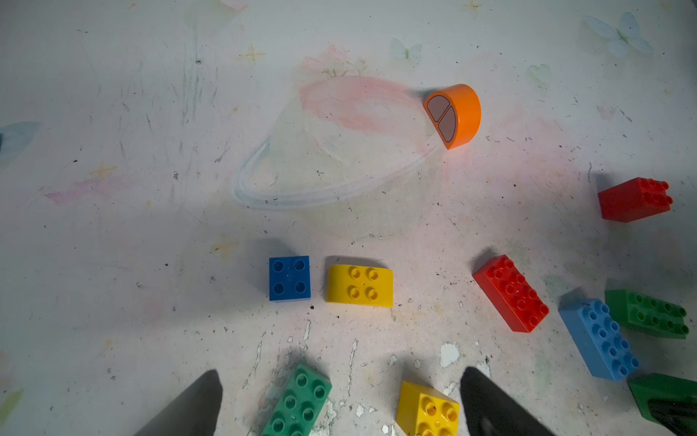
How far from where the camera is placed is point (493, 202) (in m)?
0.281

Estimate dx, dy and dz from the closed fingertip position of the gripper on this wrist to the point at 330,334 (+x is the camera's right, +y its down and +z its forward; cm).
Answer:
(-0.9, 3.5, 12.7)

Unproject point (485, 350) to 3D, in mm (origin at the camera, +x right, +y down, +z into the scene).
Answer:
(139, 106, 235)

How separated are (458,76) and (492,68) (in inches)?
2.27

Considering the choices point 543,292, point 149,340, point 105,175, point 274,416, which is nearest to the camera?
point 274,416

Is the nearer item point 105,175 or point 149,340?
point 149,340

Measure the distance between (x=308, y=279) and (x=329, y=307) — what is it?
0.157 feet

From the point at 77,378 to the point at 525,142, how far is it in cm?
50.5

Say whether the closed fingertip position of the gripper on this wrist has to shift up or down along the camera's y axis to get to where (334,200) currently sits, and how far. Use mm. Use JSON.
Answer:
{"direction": "up", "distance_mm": 83}

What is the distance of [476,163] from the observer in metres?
0.293

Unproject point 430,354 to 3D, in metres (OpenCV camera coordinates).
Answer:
(0.084, 0.105, 0.228)

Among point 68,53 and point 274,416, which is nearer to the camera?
point 274,416

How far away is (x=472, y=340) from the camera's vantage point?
236 mm

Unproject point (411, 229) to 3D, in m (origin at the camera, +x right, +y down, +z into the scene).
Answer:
(0.075, -0.003, 0.259)

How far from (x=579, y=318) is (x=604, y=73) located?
0.363 metres

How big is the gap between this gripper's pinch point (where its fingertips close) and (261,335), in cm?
14.2

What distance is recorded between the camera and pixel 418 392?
187 mm

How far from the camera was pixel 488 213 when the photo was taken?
276 millimetres

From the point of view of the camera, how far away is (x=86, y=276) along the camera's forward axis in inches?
8.28

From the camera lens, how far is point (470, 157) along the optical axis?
0.965 feet

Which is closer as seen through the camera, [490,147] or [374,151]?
[374,151]

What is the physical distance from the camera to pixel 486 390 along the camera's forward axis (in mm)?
77

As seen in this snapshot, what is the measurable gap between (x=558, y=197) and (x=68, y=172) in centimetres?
52.5

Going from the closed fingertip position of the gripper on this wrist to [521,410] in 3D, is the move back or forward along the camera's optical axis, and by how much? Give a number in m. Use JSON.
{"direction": "back", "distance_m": 0.026}

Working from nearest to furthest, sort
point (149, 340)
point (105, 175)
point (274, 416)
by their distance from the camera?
point (274, 416) < point (149, 340) < point (105, 175)

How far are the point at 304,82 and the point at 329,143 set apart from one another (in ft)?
0.276

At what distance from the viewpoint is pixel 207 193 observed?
0.800ft
